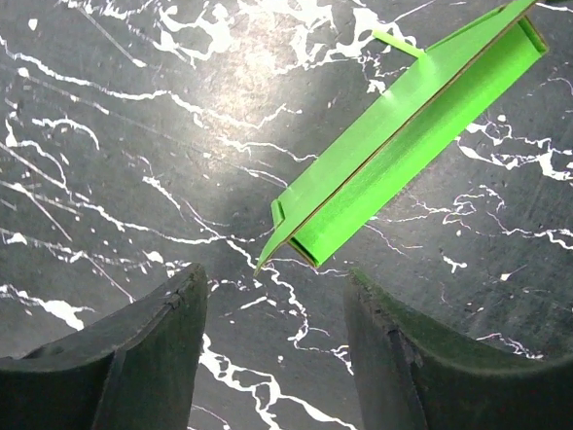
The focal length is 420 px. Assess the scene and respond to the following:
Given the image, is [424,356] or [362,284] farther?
[362,284]

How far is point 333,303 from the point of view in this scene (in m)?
0.264

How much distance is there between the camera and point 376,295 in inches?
4.31

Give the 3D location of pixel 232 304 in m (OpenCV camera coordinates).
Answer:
(-0.033, 0.056, 0.261)

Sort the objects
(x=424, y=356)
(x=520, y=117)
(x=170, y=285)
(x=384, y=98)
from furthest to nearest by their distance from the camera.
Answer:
(x=520, y=117), (x=384, y=98), (x=170, y=285), (x=424, y=356)

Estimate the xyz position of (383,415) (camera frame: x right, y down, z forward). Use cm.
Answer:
(2.0, 4.2, 8.8)

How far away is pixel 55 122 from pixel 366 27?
0.607 ft

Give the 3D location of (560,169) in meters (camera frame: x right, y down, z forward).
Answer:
(0.167, -0.027, 0.257)

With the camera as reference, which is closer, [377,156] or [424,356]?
[424,356]

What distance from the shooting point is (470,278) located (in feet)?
0.870

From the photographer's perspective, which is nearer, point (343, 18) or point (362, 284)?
point (362, 284)

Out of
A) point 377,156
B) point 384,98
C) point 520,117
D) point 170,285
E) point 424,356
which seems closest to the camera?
point 424,356

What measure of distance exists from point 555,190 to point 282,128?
171 mm

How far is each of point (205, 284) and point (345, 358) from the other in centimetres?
16.2

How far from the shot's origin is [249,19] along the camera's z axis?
0.235 m

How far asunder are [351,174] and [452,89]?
0.057 m

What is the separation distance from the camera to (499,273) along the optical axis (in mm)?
266

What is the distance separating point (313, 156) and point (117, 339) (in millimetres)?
185

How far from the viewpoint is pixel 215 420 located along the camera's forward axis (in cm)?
27.3

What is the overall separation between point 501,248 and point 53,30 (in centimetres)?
29.3

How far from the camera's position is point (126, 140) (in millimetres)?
243

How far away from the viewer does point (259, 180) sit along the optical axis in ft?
0.820

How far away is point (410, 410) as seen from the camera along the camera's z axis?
7.1 centimetres
